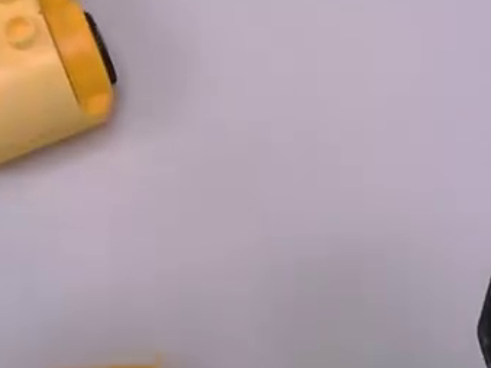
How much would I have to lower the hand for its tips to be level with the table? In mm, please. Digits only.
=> 84
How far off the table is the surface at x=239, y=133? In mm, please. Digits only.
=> 0
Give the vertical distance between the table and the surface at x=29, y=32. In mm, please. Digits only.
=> 41
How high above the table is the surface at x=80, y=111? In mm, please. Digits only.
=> 23
